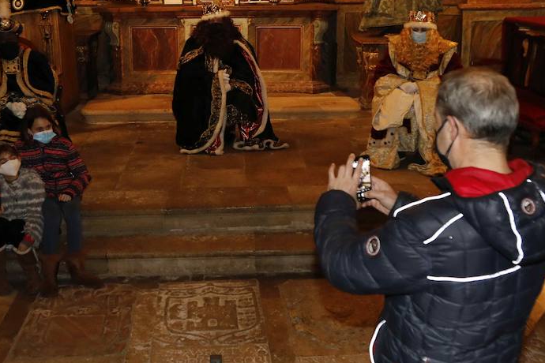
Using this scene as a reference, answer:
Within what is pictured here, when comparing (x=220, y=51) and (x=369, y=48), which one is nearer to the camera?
(x=220, y=51)

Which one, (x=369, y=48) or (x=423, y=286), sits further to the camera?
(x=369, y=48)

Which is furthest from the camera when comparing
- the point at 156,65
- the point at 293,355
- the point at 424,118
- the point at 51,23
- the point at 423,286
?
the point at 156,65

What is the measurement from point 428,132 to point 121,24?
5.58m

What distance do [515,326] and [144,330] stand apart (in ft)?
9.84

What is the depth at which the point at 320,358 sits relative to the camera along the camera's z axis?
442cm

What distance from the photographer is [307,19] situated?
10721 mm

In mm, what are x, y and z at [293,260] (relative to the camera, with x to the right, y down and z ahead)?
(160, 623, 5704)

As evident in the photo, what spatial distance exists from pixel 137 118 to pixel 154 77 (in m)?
1.45

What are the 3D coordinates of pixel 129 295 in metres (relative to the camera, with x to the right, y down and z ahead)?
(-1.05, 0.83, 5.25)

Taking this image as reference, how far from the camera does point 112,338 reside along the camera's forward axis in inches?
182

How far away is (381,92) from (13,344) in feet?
14.2

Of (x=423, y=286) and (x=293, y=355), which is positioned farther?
(x=293, y=355)

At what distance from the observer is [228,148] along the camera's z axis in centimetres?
810

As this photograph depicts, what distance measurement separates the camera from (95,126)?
9.34 meters

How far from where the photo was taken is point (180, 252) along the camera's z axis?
5.62 metres

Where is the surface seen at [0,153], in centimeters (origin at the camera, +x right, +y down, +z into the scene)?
(-186, -19, 480)

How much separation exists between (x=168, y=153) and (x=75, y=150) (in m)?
2.79

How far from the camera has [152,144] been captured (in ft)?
27.4

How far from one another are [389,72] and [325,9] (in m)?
3.50

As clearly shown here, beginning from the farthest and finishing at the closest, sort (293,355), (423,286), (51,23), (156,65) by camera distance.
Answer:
(156,65)
(51,23)
(293,355)
(423,286)

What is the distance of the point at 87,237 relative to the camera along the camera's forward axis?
5924mm

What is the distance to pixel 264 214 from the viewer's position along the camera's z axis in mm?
6106
